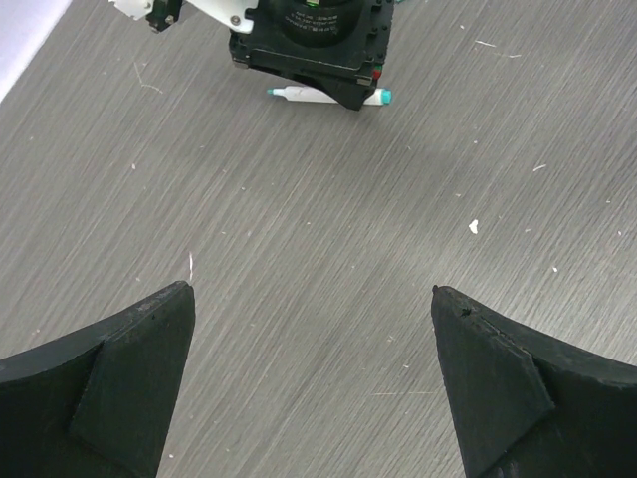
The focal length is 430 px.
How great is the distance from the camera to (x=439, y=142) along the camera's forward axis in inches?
13.52

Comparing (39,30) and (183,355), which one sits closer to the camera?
(183,355)

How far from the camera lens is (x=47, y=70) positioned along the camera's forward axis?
1.577 ft

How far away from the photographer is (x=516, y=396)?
0.085m

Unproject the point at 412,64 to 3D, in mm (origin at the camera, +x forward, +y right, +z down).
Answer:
(362, 80, -147)

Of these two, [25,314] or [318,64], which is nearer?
[318,64]

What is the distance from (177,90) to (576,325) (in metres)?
0.401

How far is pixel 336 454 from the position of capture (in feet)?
1.048

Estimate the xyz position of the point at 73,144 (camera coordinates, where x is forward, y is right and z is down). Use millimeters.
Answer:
(449, -257, -99)

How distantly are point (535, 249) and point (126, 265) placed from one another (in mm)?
350

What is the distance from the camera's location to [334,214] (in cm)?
35.6

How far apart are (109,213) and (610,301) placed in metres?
0.428

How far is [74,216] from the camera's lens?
43.0 cm

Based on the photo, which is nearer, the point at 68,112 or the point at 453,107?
the point at 453,107

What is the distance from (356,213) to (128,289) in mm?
222

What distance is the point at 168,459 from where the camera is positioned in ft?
1.161

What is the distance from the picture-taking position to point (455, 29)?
358 mm
